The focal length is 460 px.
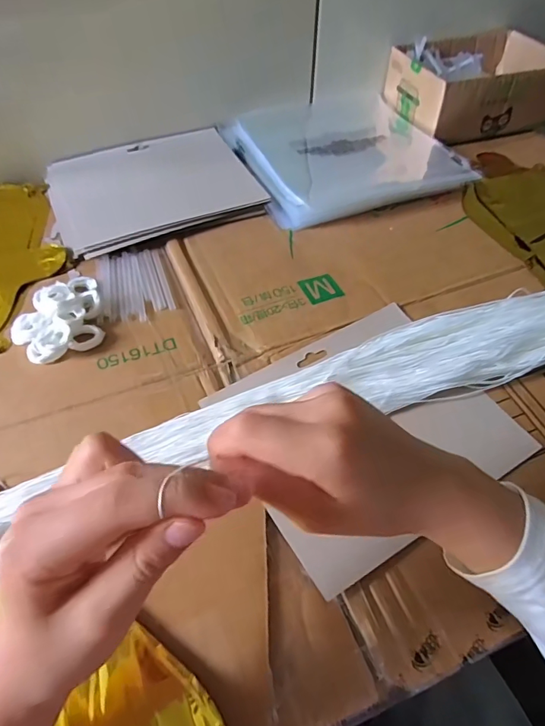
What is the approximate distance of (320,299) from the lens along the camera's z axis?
41.2 centimetres

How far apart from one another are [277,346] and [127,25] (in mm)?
567

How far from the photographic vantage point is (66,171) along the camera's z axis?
20.82 inches

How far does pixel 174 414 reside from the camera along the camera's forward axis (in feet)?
1.09

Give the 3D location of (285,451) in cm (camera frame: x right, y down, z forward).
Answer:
(0.5, 3.2, 15.9)

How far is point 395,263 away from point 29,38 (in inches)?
28.52

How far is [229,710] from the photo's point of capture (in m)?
0.23

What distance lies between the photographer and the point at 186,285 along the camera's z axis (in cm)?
42.4

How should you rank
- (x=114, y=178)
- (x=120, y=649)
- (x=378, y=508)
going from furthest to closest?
(x=114, y=178)
(x=120, y=649)
(x=378, y=508)

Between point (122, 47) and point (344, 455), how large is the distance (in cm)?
73.4

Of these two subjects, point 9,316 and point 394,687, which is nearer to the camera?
point 394,687

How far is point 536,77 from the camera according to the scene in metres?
0.56

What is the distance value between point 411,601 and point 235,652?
10.7 cm

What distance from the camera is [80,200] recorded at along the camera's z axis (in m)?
0.49

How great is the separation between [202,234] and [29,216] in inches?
7.29

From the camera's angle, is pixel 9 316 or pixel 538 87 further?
pixel 538 87

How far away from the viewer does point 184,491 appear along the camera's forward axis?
0.13m

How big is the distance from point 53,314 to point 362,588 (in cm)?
31.0

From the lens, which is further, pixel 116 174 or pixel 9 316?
pixel 116 174

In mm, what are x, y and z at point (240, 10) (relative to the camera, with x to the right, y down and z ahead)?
(-44, -473, 651)

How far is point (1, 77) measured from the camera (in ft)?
2.21

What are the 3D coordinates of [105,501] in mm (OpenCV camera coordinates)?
(-48, 40, 128)

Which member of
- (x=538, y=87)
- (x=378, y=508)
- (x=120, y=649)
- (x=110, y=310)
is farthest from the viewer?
(x=538, y=87)
